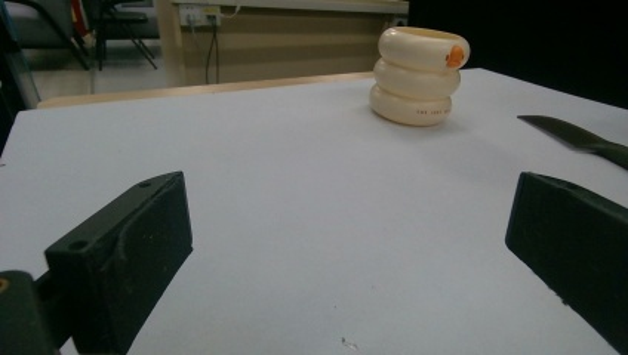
* **the surface at (411, 48) camera depth:** 34 cm
* **closest between the surface at (427, 59) and the surface at (104, 31):** the surface at (427, 59)
* **the surface at (142, 195) camera depth:** 7 cm
* **range the surface at (411, 48) to the surface at (182, 235):** 33 cm
* **range to the surface at (2, 185):** 23 cm
* **farther from viewpoint the surface at (498, 164) vs the surface at (182, 235):** the surface at (498, 164)
